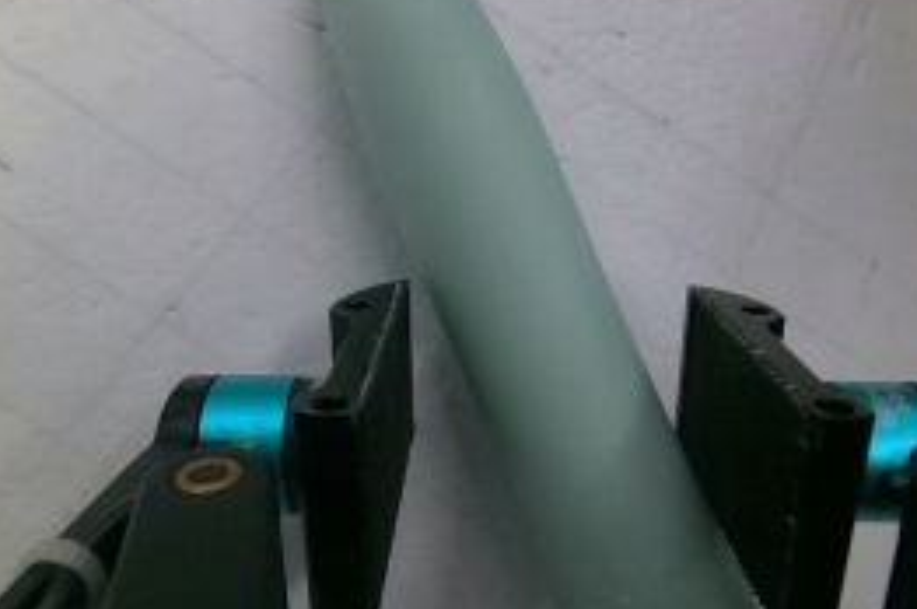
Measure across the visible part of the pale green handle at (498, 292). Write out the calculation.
Actual size ≈ 1.9 cm
Opposite edges: (441, 318), (592, 251)
Size in pixels = √((592 - 441)² + (318 - 251)²) = 165 px
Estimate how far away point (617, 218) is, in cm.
13.1
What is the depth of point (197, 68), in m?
0.118
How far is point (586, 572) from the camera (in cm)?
7.8
